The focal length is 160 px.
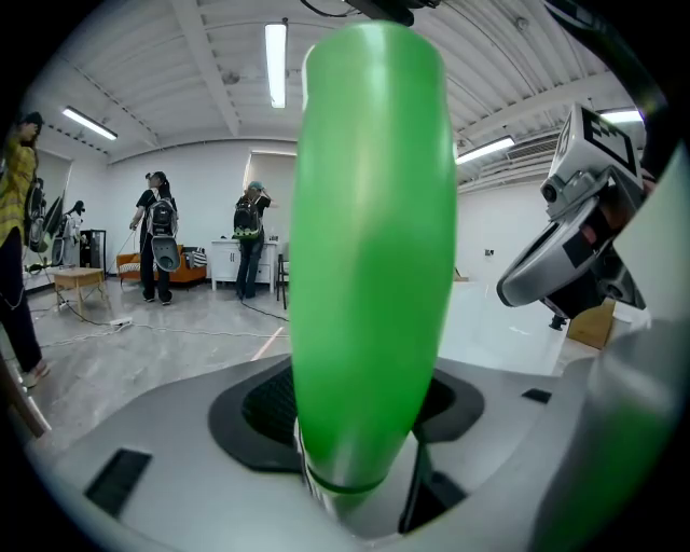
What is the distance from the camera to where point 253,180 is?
2440mm

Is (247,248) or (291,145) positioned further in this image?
(291,145)

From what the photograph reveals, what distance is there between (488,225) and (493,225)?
0.10m

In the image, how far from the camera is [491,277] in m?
2.69

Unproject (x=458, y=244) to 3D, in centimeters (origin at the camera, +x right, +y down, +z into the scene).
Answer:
(274.8, -74.5, 342.4)

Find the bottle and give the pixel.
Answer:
(373, 259)

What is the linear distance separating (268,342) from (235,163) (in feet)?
10.06

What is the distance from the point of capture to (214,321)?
1.19m

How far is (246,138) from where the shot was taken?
2035 mm

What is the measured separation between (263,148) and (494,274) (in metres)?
5.08

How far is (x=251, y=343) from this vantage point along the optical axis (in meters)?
1.01

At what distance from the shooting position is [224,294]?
6.214ft

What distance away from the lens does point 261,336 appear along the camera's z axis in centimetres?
111.4

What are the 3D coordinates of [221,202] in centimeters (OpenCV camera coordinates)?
(-211.9, -125.7, 226.9)

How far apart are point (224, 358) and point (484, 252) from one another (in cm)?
435.2

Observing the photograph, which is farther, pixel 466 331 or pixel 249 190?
pixel 249 190

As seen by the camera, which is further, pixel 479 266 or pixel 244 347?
pixel 479 266

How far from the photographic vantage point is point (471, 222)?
3.08 metres
